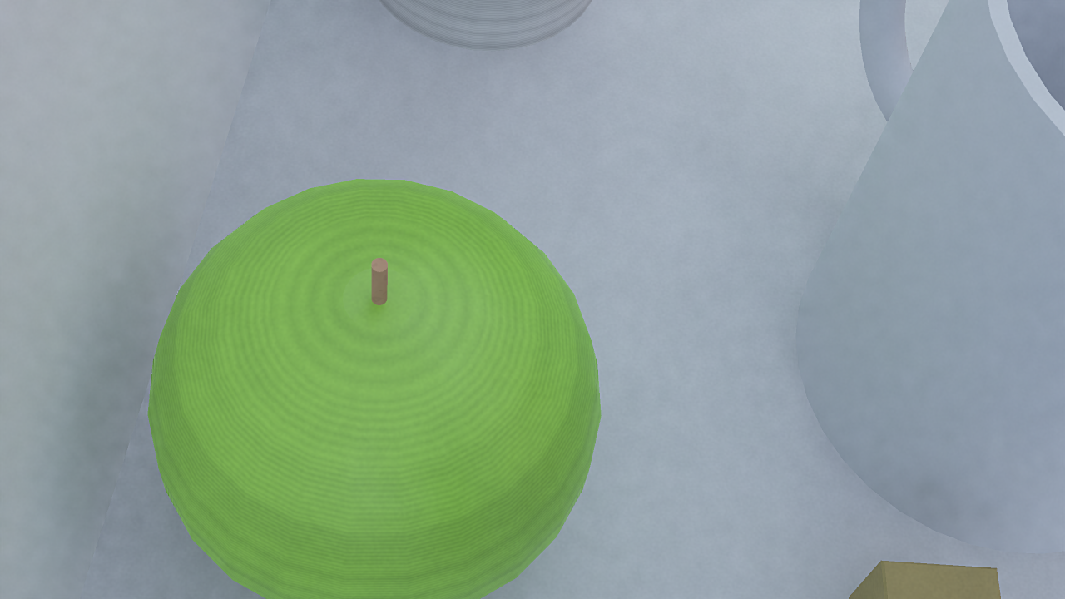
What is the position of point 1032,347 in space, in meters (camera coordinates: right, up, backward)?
(0.082, -0.008, -0.238)

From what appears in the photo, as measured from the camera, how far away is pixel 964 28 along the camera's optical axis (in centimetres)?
22.7

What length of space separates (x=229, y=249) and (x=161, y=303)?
0.060m

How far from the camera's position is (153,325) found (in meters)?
0.293

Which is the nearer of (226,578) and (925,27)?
(226,578)

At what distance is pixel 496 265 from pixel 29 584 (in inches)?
3.71

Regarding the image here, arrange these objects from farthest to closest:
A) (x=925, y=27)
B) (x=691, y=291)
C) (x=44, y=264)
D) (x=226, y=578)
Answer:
(x=925, y=27) → (x=691, y=291) → (x=226, y=578) → (x=44, y=264)

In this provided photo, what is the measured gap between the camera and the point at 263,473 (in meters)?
0.224

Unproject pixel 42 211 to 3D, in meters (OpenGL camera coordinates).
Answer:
(-0.073, 0.013, -0.216)

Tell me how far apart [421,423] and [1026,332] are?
100 mm

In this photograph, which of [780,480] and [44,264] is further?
[780,480]

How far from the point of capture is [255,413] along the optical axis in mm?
224

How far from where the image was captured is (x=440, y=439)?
0.734ft

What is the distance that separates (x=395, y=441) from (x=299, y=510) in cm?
1.9

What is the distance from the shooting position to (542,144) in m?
0.338

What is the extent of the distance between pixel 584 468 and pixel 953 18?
0.096 metres

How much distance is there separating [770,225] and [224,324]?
147 millimetres

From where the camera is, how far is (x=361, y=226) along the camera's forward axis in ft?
0.778

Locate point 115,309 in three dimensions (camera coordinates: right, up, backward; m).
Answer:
(-0.076, -0.002, -0.263)

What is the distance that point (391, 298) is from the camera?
22.9 centimetres

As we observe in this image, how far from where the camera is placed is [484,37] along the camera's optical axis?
34.6cm

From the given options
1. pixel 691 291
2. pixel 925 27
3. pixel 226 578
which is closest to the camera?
pixel 226 578

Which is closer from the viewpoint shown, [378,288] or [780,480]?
[378,288]
